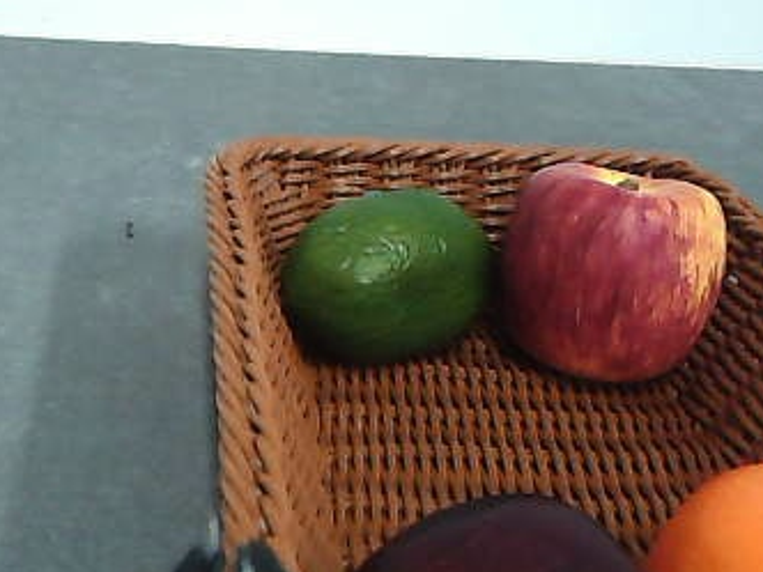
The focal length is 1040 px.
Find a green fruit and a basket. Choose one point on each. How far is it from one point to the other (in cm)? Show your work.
Green fruit: at (382, 281), depth ≈ 33.5 cm
Basket: at (336, 453), depth ≈ 32.3 cm
Gap across the image ≈ 5.6 cm
Depth gap = 33.5 - 32.3 = 1.2 cm
Total distance = √(gap across the image² + depth gap²) = √(5.6² + 1.2²) = 5.7 cm
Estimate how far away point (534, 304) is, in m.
0.347
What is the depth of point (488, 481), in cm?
31.8
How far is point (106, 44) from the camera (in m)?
0.710
